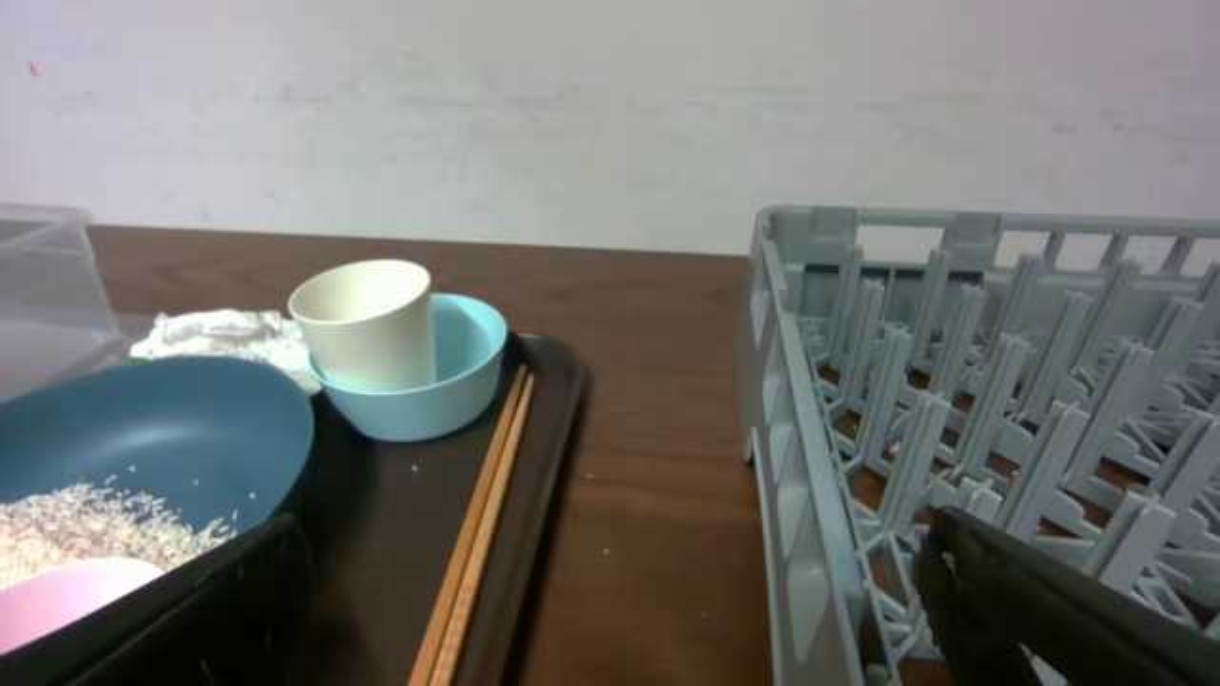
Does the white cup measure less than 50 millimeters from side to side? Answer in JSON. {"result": false}
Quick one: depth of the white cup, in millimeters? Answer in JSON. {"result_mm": 327}
